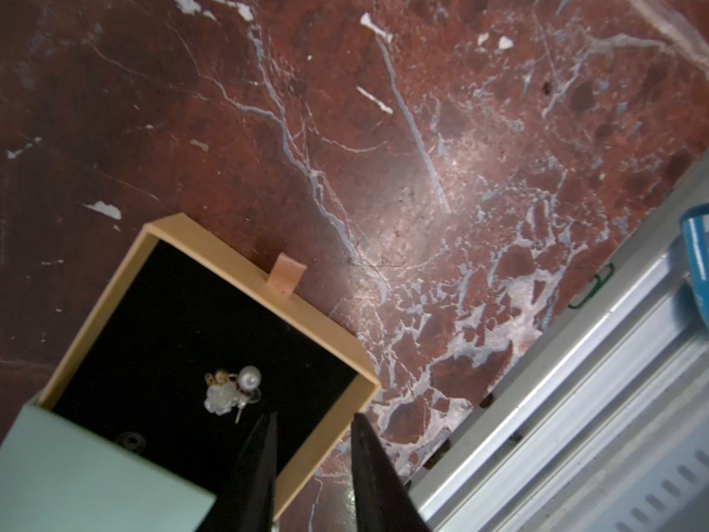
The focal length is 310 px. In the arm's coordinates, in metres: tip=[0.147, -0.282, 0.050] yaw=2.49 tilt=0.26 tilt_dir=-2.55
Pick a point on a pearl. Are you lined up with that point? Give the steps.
Pearl: at (250, 377)
Spot straight below the gripper: (308, 385)
Gap right in the picture ≈ -0.022 m
Gap up in the picture ≈ 0.007 m
Picture right, in the arm's axes = (cos(yaw), sin(yaw)) = (cos(2.49), sin(2.49)) = (-0.795, 0.606)
Picture up, in the arm's axes = (-sin(yaw), cos(yaw)) = (-0.606, -0.795)
Move = gap right · picture right + gap up · picture up = -0.022 · (-0.795, 0.606) + 0.007 · (-0.606, -0.795) = (0.013, -0.019) m
New position = tip + move = (0.147, -0.282) + (0.013, -0.019) = (0.160, -0.301) m
Distance to move = √(0.013² + (-0.019)²) = 0.023 m
Lined up (within 0.02 m)? 0.023 ≥ 0.02, so no
